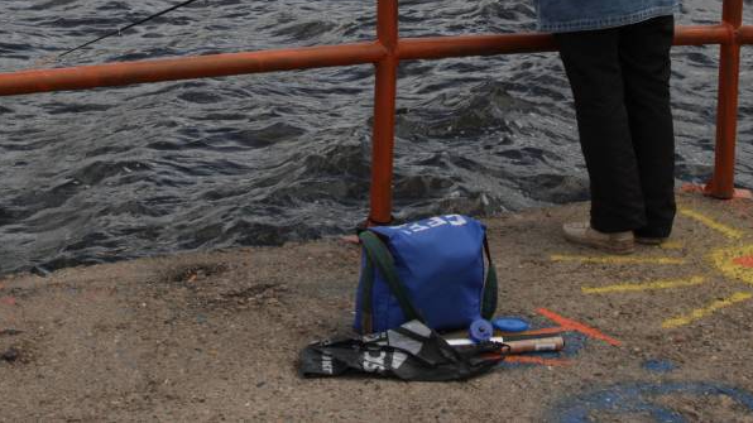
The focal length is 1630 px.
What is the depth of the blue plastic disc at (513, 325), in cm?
435.5
